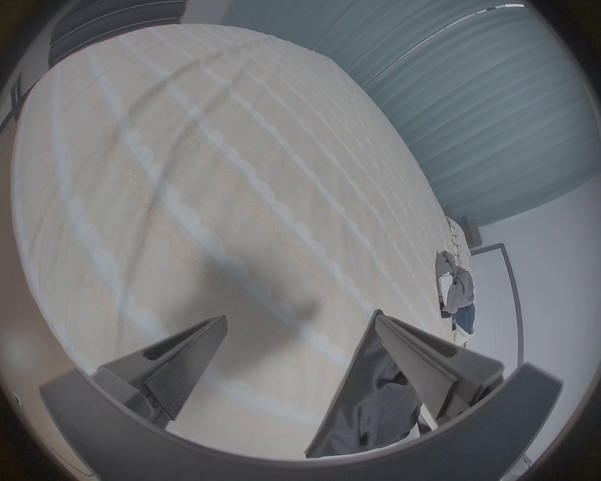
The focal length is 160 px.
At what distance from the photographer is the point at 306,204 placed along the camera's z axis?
0.190 metres

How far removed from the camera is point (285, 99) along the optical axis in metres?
0.231

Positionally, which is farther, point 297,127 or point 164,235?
point 297,127

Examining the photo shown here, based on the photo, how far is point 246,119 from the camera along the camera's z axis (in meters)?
0.172

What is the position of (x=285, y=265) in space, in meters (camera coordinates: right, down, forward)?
(-0.014, 0.023, 0.154)

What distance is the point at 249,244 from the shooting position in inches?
5.46

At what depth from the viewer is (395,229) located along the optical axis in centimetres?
31.8

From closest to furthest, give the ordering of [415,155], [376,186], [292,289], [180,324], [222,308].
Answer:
[180,324] → [222,308] → [292,289] → [376,186] → [415,155]

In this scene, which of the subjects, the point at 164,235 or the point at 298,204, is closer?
the point at 164,235

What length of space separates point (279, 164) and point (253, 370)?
0.696 ft

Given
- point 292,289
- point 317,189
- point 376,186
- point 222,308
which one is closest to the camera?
point 222,308

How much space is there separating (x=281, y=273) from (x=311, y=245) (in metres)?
0.049

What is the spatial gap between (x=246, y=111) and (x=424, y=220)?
0.638m

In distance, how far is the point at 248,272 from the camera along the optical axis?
132mm

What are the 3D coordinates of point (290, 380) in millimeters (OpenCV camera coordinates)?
(-9, 127, 119)

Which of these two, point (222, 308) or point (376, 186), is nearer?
point (222, 308)

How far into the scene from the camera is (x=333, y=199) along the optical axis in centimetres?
22.1

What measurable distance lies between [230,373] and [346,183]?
28.3 cm

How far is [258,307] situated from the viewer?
128 mm

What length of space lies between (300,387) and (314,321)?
6.8 cm

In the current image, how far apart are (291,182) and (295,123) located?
12.3cm

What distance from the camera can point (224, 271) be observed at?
0.395 ft

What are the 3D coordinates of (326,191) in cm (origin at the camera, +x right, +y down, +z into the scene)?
(3.6, -6.8, 21.7)
